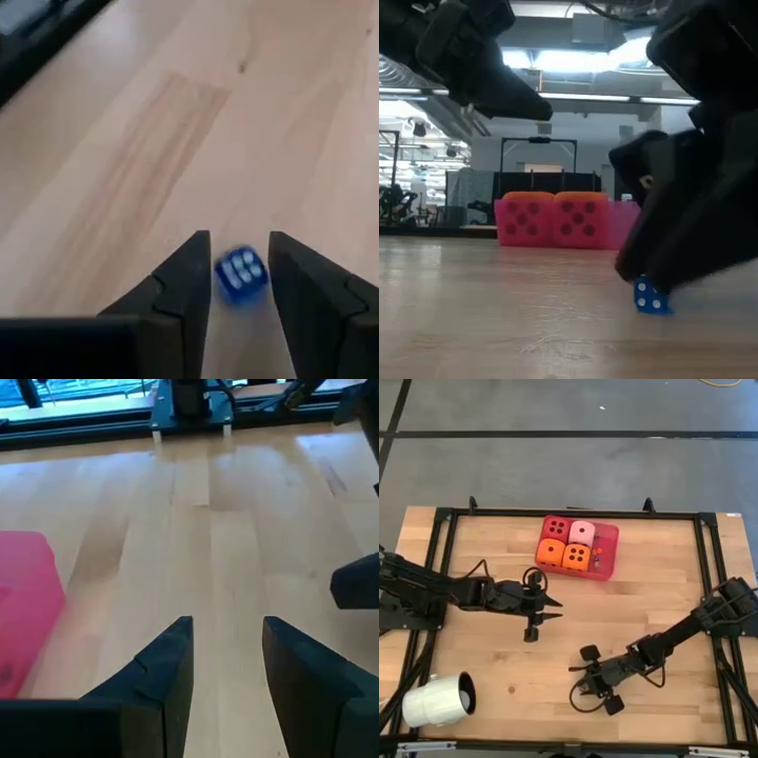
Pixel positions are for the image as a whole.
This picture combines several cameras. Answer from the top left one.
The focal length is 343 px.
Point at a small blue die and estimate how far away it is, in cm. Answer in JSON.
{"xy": [241, 276], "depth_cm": 10.3}
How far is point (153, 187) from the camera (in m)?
0.135
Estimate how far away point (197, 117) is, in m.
0.154
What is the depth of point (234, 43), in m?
0.180
